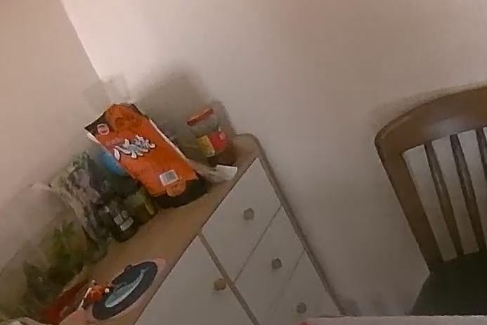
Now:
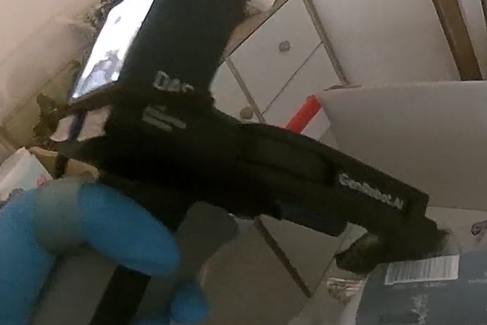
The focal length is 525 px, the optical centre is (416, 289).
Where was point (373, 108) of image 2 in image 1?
out of view
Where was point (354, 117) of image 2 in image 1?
out of view
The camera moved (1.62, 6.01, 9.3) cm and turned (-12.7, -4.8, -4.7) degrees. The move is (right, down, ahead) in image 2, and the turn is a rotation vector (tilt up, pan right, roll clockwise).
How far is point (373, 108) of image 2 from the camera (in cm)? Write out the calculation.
Match in image 1: out of view, so can't triangulate
Depth ≈ 34.3 cm
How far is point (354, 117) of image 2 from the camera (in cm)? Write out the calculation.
Match in image 1: out of view, so can't triangulate
Depth ≈ 35.6 cm
